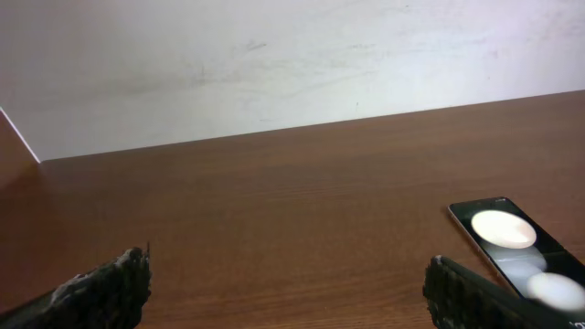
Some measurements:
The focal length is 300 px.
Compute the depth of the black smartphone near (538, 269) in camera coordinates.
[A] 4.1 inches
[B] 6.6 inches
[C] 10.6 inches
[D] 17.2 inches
C
